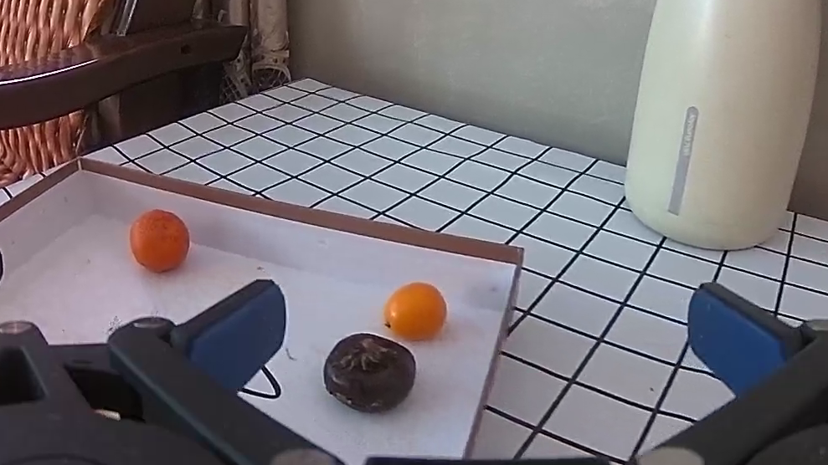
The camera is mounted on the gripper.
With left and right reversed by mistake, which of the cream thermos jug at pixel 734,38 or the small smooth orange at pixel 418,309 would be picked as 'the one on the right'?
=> the small smooth orange
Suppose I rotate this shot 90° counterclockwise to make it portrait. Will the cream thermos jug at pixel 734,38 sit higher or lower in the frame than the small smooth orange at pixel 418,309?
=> higher
